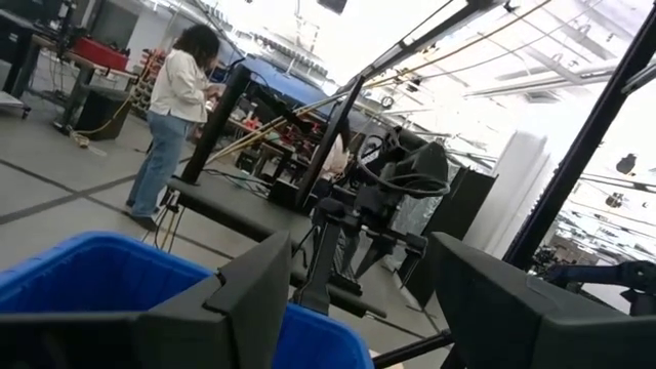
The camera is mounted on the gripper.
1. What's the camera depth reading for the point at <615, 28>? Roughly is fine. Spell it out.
Two hundred forty-two centimetres
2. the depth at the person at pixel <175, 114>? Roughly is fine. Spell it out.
Two hundred thirty-seven centimetres
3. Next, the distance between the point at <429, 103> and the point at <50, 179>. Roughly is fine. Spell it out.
Four hundred forty-four centimetres
